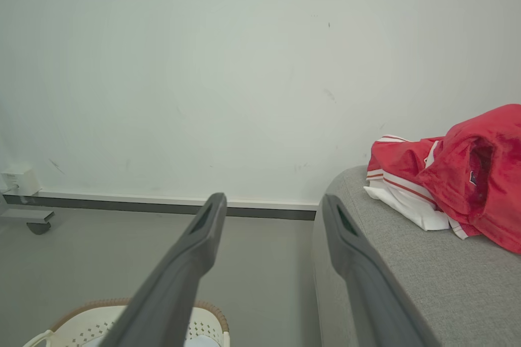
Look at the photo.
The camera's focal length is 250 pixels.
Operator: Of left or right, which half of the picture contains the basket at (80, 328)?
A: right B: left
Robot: B
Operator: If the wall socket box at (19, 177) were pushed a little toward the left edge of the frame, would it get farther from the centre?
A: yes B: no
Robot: A
